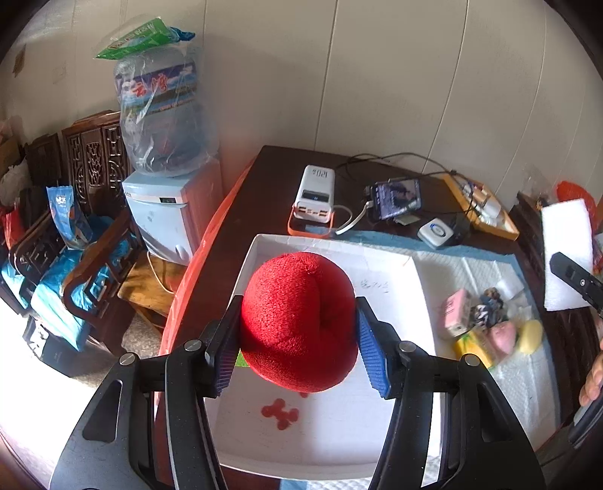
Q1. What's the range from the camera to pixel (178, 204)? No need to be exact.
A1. 0.58 meters

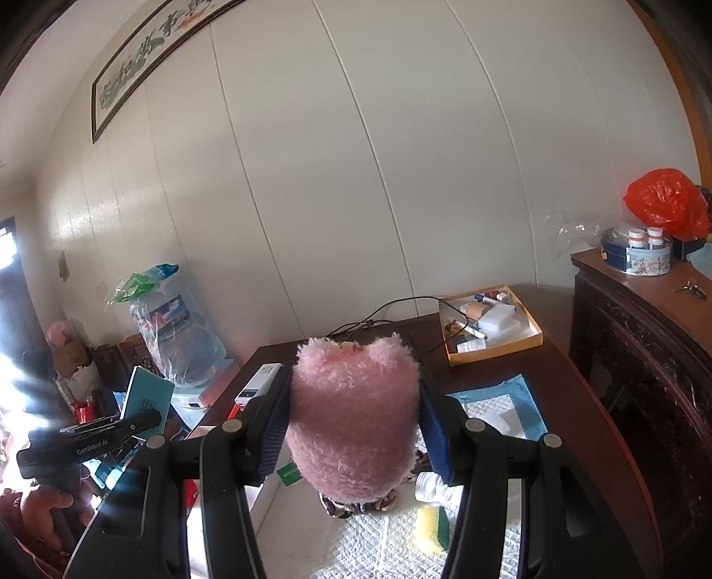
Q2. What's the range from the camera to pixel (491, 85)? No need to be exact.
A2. 0.51 meters

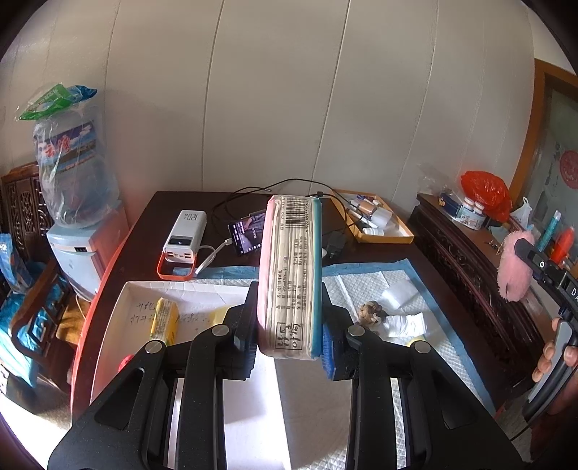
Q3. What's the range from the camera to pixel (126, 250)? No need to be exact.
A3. 0.42 meters

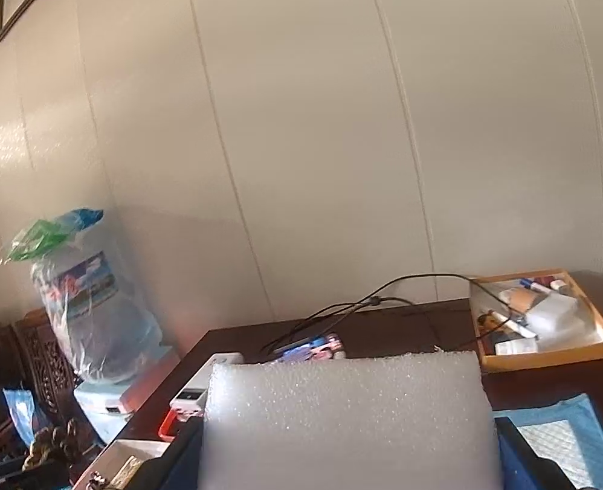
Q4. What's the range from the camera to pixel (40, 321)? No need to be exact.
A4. 1.18 meters

